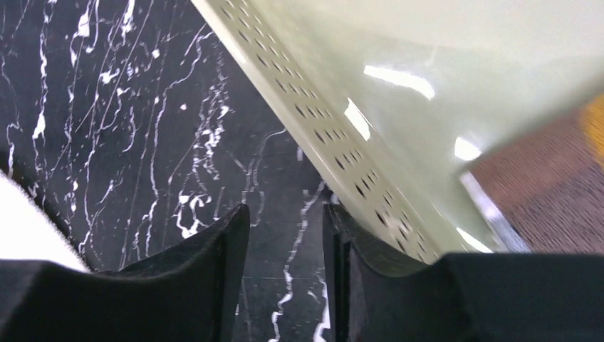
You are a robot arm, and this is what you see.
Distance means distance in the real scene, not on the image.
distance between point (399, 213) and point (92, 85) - 27.6 cm.
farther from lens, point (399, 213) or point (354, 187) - Point (399, 213).
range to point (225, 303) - 11.1 cm.
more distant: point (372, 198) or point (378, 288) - Point (372, 198).
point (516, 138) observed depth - 16.7 cm.
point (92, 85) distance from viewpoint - 26.8 cm.
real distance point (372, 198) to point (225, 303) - 7.9 cm.
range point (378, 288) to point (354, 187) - 7.6 cm.
